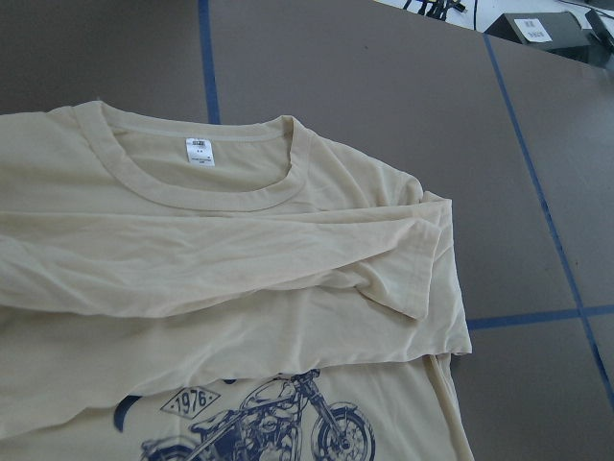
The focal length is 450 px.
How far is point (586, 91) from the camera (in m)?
0.70
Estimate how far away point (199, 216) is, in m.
0.34
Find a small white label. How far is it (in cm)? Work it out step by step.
Pixel: (199, 148)
Edges: (187, 152), (212, 152)
Apparent span = 212 − 187 = 25 px
Real span ≈ 2.0 cm
Distance = focal length × real span / apparent span = 450 × 2.0 / 25 = 36.0 cm
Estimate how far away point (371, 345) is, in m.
0.35
